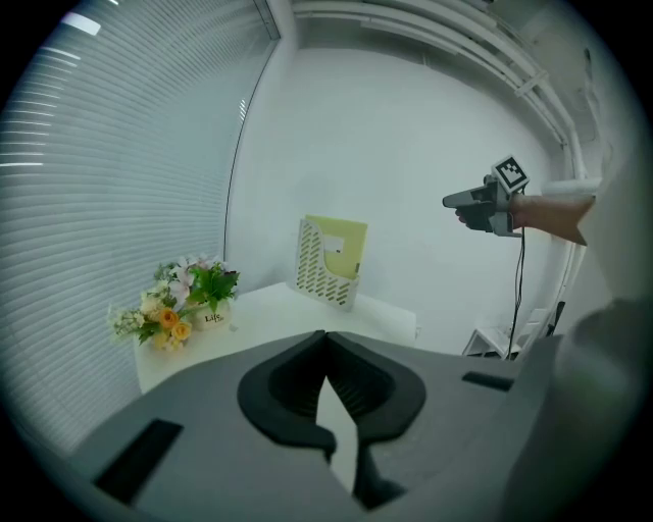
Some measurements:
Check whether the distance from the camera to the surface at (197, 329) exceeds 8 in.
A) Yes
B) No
A) Yes
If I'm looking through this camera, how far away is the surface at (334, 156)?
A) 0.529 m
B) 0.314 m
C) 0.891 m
C) 0.891 m
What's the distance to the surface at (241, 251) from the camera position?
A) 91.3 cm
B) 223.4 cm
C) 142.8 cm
A) 91.3 cm
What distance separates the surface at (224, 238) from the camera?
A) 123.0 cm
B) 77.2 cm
B) 77.2 cm
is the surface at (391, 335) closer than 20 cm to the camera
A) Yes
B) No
B) No
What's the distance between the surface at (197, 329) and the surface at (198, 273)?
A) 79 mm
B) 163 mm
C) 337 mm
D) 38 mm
B) 163 mm
